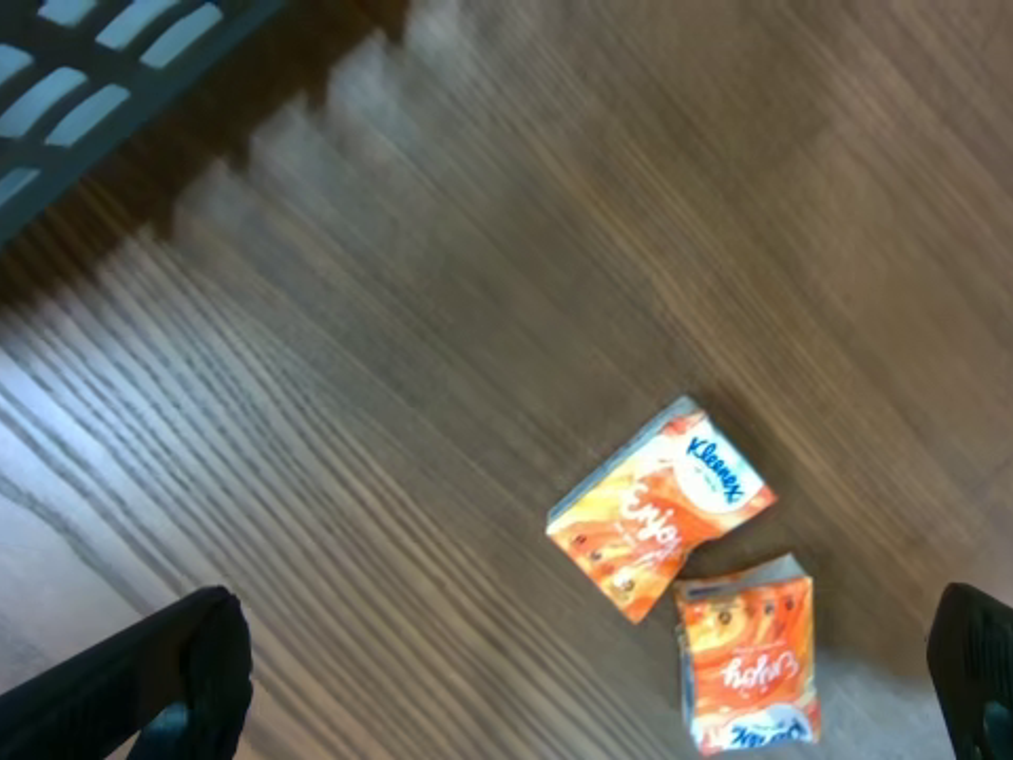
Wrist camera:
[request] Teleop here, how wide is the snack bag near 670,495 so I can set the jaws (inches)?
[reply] About 1.7 in, judging by the image.
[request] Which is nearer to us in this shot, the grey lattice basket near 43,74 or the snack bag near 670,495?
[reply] The grey lattice basket, I think.
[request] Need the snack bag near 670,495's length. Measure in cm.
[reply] Approximately 7.1 cm.
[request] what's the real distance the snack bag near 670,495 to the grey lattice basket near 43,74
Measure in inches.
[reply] Roughly 8.5 in.
